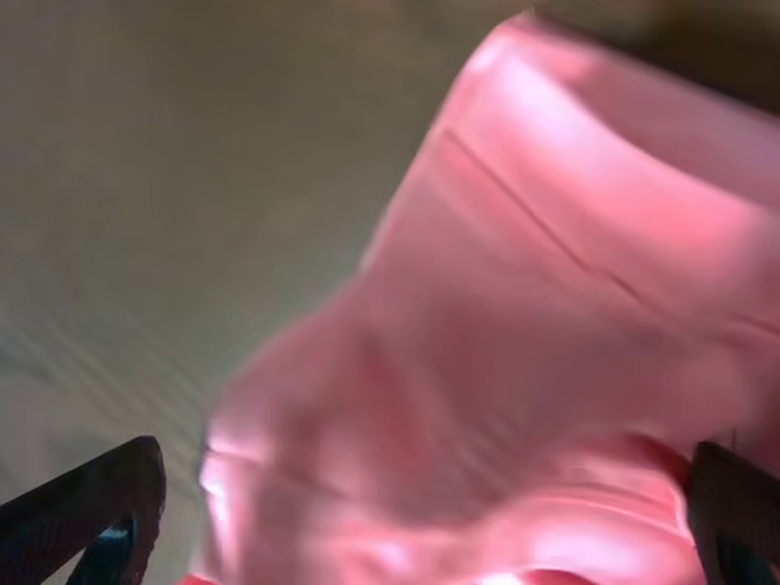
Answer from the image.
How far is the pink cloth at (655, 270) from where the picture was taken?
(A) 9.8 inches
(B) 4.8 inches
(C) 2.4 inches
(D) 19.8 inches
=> (B) 4.8 inches
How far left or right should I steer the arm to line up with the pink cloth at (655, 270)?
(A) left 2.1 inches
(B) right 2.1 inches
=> (B) right 2.1 inches
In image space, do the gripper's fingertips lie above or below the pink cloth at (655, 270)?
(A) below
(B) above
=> (A) below
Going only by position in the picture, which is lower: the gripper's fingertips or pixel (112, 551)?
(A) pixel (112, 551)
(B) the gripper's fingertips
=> (A) pixel (112, 551)
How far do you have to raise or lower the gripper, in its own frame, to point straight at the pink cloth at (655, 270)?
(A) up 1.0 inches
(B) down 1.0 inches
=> (A) up 1.0 inches
